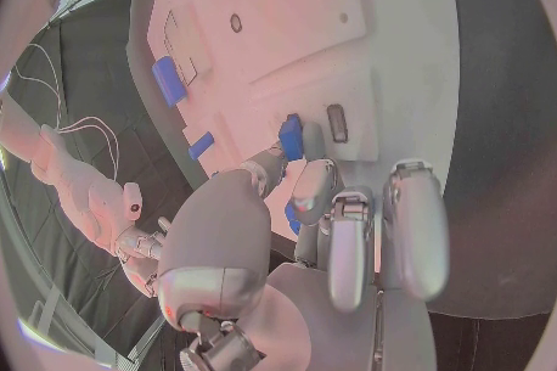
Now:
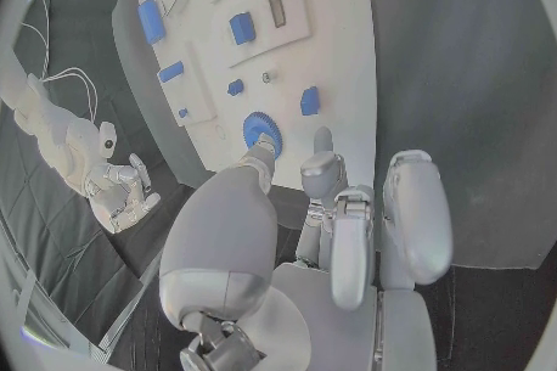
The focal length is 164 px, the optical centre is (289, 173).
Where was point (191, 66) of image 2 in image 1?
[222, 139]
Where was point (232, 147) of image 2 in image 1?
[273, 215]
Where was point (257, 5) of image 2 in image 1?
[311, 106]
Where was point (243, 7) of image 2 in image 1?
[291, 103]
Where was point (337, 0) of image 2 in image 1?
[417, 123]
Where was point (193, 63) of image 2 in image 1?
[226, 137]
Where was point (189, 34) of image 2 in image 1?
[217, 105]
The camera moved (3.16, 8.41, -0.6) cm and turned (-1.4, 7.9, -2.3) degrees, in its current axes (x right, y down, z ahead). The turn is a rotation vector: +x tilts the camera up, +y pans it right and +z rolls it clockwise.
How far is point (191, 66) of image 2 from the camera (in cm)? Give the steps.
In image 1: (222, 139)
Lens distortion: too large to triangulate
Depth by eye ≈ 20.1 cm
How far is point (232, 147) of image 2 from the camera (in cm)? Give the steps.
In image 1: (273, 215)
Lens distortion: too large to triangulate
Depth by eye ≈ 27.5 cm
